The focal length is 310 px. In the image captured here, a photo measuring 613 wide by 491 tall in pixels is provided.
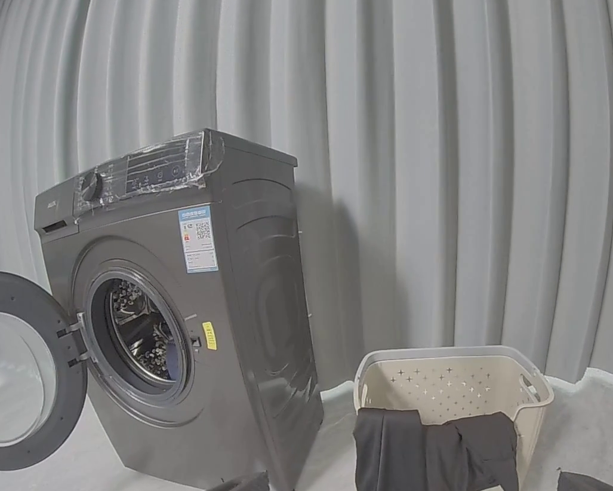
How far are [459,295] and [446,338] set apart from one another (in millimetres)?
166

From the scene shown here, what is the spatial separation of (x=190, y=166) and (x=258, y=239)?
214 millimetres

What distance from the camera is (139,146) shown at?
3.997ft

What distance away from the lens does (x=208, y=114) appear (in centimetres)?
117.1

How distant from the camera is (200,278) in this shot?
57.8 centimetres

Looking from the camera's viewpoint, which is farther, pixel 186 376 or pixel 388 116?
pixel 388 116

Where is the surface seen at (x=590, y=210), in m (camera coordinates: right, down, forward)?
(0.915, -0.174, 0.768)

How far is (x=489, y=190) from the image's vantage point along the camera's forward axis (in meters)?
0.863

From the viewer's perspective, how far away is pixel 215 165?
558 mm

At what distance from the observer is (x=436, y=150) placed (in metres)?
0.902

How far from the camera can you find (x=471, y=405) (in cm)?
63.7

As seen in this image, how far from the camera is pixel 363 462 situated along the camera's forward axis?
44.3cm

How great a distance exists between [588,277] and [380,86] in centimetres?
96.5

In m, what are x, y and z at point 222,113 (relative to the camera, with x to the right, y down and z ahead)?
(-0.312, -0.472, 1.144)

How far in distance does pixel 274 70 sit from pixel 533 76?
0.854m

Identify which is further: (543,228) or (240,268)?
(543,228)

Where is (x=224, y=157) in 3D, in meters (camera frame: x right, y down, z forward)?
(-0.150, -0.159, 0.584)

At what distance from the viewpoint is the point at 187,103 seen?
113.1 cm

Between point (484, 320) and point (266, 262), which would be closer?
point (266, 262)

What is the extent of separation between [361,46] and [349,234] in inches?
23.76

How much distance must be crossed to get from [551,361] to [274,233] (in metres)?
1.092
